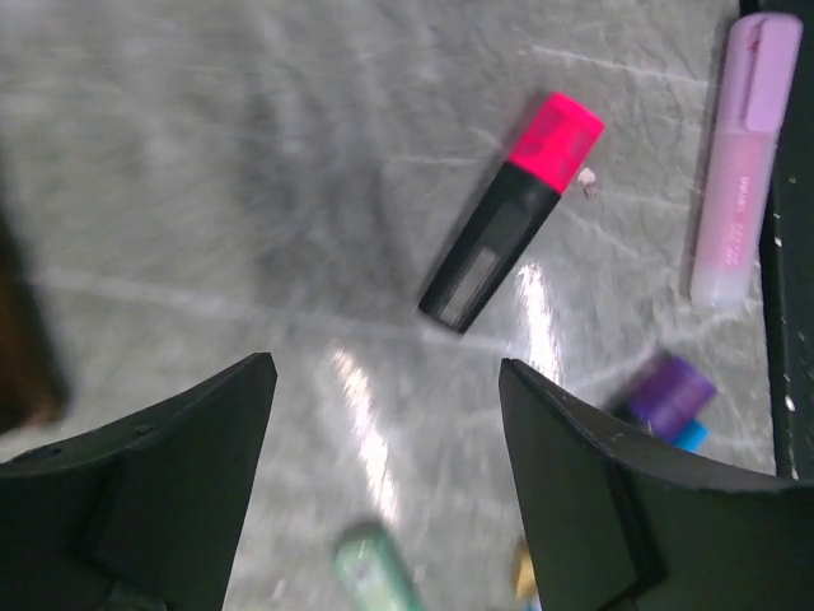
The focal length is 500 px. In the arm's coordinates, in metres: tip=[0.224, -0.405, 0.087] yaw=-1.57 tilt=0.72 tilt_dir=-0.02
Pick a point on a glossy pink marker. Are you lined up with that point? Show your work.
Glossy pink marker: at (765, 38)
Where the gripper would land if lowered vertically: (389, 321)
Gap right in the image ≈ 0.143 m
Gap up in the image ≈ 0.116 m
Image right, in the arm's axes = (cos(yaw), sin(yaw)) = (cos(-1.57), sin(-1.57)) = (0.001, -1.000)
Image up, in the arm's axes = (-sin(yaw), cos(yaw)) = (1.000, 0.001)
Move = gap right × image right + gap up × image up = 0.143 × (0.001, -1.000) + 0.116 × (1.000, 0.001) = (0.116, -0.143) m
Goal = tip + move = (0.224, -0.405) + (0.116, -0.143) = (0.340, -0.548) m
Length of the move = √(0.116² + (-0.143)²) = 0.184 m
Lined up (within 0.02 m)? 0.184 ≥ 0.02, so no
